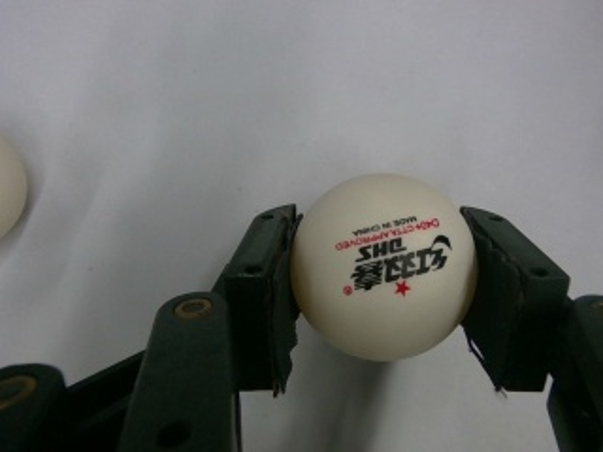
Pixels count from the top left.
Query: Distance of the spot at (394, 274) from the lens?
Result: The depth is 6.1 cm.
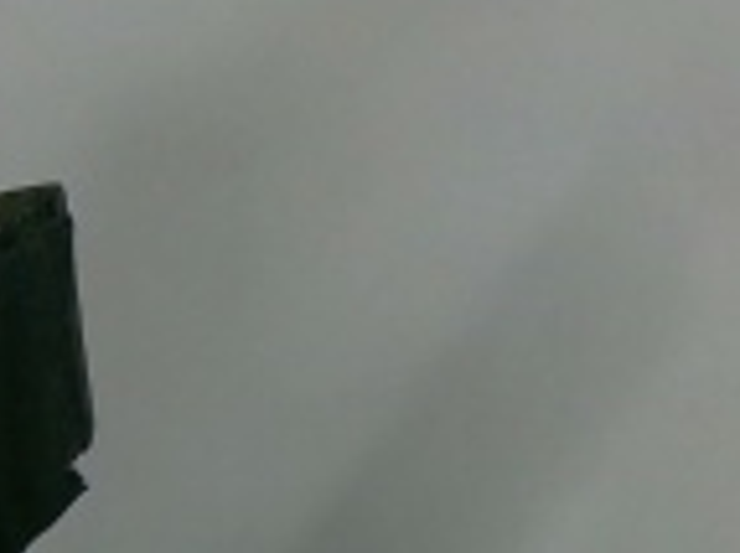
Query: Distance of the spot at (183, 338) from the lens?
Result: The depth is 23.6 cm.
